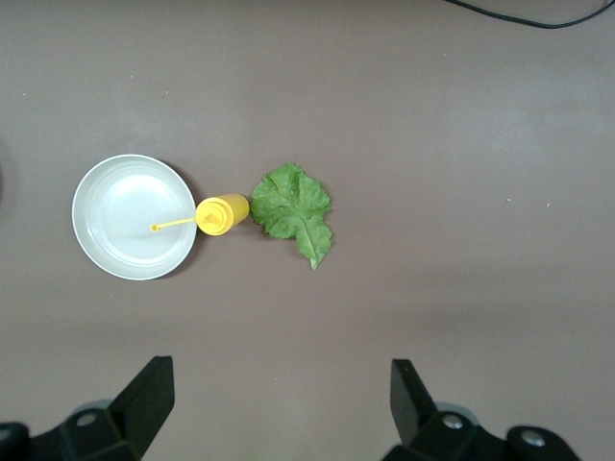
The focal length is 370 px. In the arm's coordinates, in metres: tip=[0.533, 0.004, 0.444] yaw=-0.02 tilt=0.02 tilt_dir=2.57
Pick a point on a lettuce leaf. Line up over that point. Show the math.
Lettuce leaf: at (291, 202)
Going straight down, the gripper lands at: (305, 241)
Offset right in the image ≈ -0.022 m
Offset up in the image ≈ 0.063 m
Image right, in the arm's axes = (cos(yaw), sin(yaw)) = (cos(-0.02), sin(-0.02)) = (1.000, -0.020)
Image up, in the arm's axes = (-sin(yaw), cos(yaw)) = (0.020, 1.000)
Move = offset right × image right + offset up × image up = -0.022 × (1.000, -0.020) + 0.063 × (0.020, 1.000) = (-0.021, 0.063) m
Goal = tip + move = (0.533, 0.004) + (-0.021, 0.063) = (0.512, 0.067) m
Distance to move = √((-0.021)² + 0.063²) = 0.066 m
Lined up before moving (within 0.02 m)? 0.066 ≥ 0.02, so no
